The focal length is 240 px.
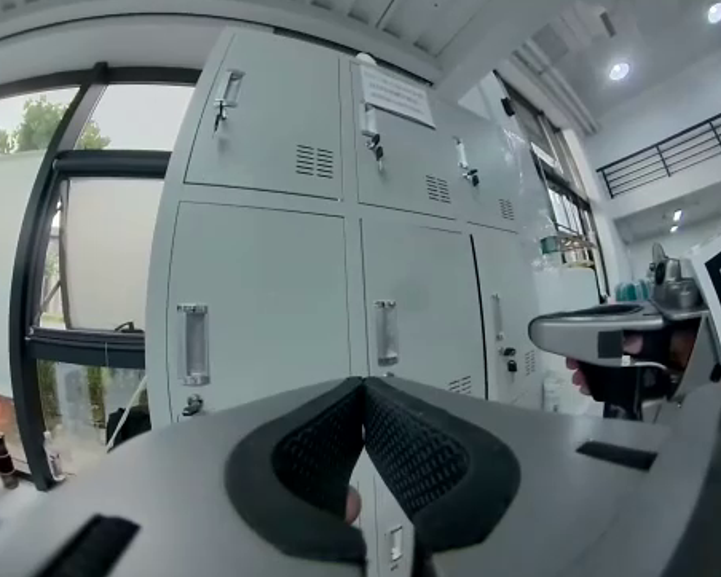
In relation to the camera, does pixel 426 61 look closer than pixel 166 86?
No

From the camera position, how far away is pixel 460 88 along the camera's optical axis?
4.267 ft

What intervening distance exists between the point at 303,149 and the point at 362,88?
25.9cm

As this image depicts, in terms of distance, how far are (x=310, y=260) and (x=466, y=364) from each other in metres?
0.375

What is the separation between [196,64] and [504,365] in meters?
1.963

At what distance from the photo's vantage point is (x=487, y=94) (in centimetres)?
173.2

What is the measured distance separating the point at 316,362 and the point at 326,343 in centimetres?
3.1

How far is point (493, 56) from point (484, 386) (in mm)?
1831

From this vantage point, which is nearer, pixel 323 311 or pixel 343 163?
pixel 323 311

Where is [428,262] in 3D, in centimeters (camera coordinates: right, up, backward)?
(13.3, 5.0, -46.0)

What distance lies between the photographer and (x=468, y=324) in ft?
1.600

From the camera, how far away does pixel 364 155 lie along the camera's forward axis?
1.404 feet

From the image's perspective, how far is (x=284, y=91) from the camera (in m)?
0.367

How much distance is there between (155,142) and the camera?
860 millimetres

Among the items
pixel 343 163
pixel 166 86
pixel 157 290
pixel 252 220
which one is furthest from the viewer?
pixel 166 86

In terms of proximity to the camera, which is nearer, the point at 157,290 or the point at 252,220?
the point at 157,290

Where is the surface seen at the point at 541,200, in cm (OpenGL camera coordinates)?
(72.5, 33.7, -78.7)

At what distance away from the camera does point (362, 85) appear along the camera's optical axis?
0.453 m

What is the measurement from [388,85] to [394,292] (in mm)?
533

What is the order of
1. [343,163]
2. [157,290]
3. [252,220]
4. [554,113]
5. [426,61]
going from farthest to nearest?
1. [554,113]
2. [426,61]
3. [343,163]
4. [252,220]
5. [157,290]

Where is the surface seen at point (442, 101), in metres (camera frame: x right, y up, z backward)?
(0.255, 0.564, -0.584)

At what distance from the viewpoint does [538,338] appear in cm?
17.0

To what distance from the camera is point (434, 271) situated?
0.463 meters
